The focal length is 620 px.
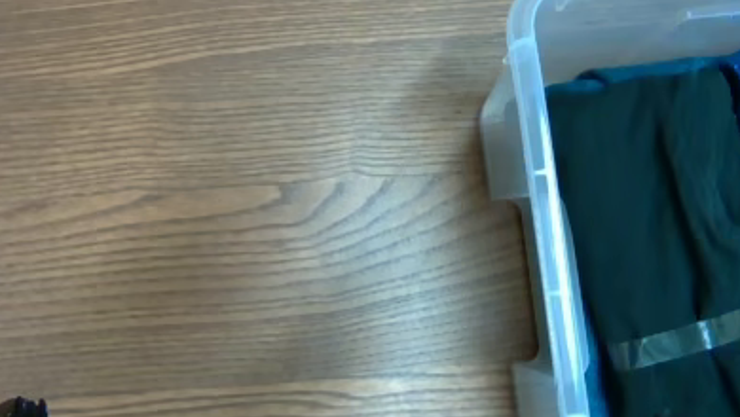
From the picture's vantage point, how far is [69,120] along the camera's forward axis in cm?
38.6

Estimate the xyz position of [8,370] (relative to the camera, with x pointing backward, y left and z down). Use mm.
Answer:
(-367, 223, 100)

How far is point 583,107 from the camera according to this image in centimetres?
29.3

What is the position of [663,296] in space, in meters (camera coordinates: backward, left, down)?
(-0.284, -0.133, 0.040)

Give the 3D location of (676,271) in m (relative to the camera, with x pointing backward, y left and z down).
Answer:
(-0.285, -0.139, 0.029)

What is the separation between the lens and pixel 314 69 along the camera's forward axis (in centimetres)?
39.9

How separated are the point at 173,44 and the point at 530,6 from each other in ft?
0.771

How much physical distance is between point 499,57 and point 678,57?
0.104 meters

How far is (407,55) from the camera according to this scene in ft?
1.326

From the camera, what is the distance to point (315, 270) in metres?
0.386

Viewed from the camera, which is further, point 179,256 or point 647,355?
point 179,256

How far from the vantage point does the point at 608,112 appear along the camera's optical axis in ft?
0.959

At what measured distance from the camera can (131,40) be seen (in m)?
0.394

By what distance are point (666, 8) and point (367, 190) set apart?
191 millimetres

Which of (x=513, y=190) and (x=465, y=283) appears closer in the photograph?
(x=513, y=190)

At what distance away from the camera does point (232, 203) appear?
38.7cm

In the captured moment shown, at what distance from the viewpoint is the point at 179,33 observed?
396 millimetres

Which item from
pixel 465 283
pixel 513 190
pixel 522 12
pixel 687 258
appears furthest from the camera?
pixel 465 283

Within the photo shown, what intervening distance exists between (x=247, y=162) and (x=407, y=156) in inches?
4.00

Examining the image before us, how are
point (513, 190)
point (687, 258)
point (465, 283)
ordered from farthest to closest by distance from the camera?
point (465, 283)
point (513, 190)
point (687, 258)

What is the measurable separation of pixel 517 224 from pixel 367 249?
97mm

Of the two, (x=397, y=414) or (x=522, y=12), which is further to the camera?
(x=397, y=414)

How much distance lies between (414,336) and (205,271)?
5.37 inches
